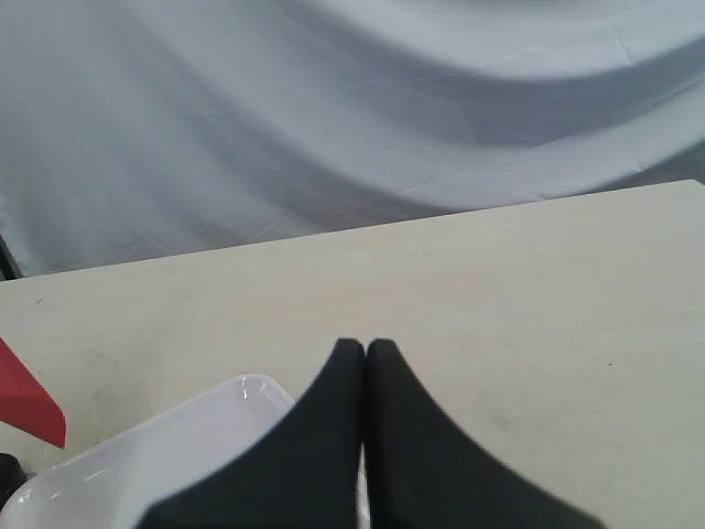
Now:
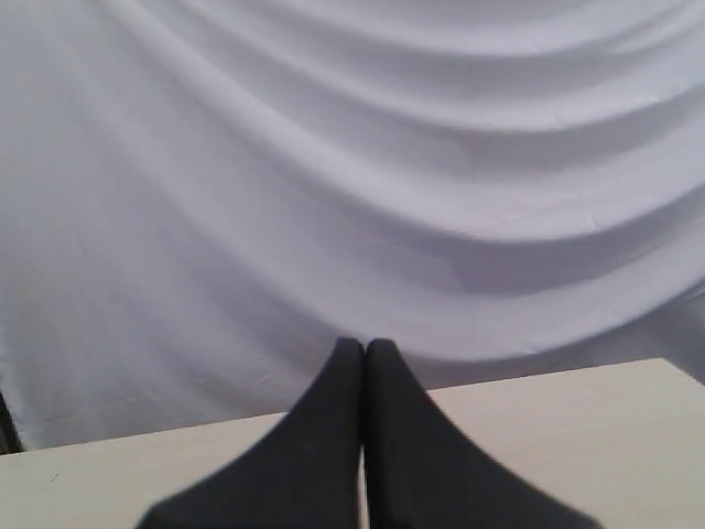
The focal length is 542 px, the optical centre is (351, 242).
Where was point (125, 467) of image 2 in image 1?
[123, 295]
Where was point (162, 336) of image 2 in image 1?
[159, 183]
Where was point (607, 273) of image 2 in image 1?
[635, 115]
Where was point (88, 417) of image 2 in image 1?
[93, 265]
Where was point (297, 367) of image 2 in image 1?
[302, 217]
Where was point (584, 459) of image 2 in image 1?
[600, 274]
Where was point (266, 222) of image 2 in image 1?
[261, 55]
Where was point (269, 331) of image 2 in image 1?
[271, 178]
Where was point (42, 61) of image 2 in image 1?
out of view
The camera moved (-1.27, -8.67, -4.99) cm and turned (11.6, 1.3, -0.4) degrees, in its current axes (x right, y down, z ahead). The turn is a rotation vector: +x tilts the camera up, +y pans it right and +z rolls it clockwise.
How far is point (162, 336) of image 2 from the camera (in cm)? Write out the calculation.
Same point in image 1: (159, 183)
Lens distortion: small
Corrected for the turn = (159, 183) rotated by (-11.6, -1.3, 0.4) degrees = (145, 292)
Shift in y = 292 - 336 = -44 px
Pixels from centre = 292 - 242 = 50 px
Depth = (focal length * move down - pixels from centre * move ahead) / shift = (542 * (-8.67) - 50 * (-4.99)) / (-44) = (-4699.14 - (-249.5)) / (-44) = -4449.64 / (-44) = 101.1 cm
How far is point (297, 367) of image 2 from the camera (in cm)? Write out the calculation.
Same point in image 1: (302, 217)
Lens distortion: small
Corrected for the turn = (302, 217) rotated by (-11.6, -1.3, 0.4) degrees = (289, 327)
Shift in y = 327 - 367 = -40 px
Pixels from centre = 327 - 242 = 85 px
Depth = (focal length * move down - pixels from centre * move ahead) / shift = (542 * (-8.67) - 85 * (-4.99)) / (-40) = (-4699.14 - (-424.15)) / (-40) = -4274.99 / (-40) = 106.9 cm
